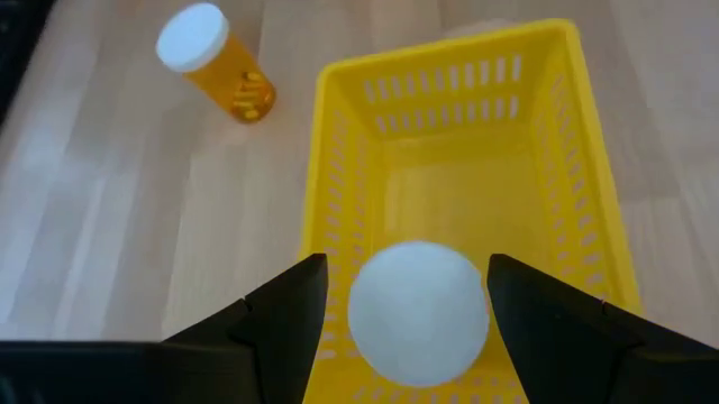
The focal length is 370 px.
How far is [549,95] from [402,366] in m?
0.13

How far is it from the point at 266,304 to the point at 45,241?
0.30 m

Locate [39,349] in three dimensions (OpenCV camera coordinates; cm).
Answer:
(-3.2, 1.4, 3.5)

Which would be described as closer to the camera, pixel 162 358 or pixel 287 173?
pixel 162 358

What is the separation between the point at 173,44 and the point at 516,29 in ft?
0.60

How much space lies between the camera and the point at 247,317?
6.6 centimetres

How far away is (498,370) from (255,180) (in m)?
0.17

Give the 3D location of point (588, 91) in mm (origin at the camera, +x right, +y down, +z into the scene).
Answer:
(82, -42, 132)

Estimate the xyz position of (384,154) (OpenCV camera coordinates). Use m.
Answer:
(0.013, -0.030, 0.210)

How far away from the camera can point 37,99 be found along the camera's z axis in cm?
34.5

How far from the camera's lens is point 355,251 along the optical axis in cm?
17.4

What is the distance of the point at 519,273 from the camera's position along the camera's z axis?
89 mm

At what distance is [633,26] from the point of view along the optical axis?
19.6 centimetres

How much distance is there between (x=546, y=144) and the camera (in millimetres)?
170

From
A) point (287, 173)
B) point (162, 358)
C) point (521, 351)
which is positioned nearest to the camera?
point (162, 358)

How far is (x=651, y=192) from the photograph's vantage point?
165 millimetres

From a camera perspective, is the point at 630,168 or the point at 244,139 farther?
the point at 244,139

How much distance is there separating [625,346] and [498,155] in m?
0.15

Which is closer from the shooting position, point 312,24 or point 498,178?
point 498,178

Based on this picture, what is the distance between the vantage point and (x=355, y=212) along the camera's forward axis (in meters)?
0.18

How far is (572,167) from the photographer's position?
0.467 ft

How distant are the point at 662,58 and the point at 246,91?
0.23 meters

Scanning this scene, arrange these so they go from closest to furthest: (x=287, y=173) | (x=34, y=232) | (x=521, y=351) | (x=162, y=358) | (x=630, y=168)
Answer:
(x=162, y=358)
(x=521, y=351)
(x=630, y=168)
(x=287, y=173)
(x=34, y=232)
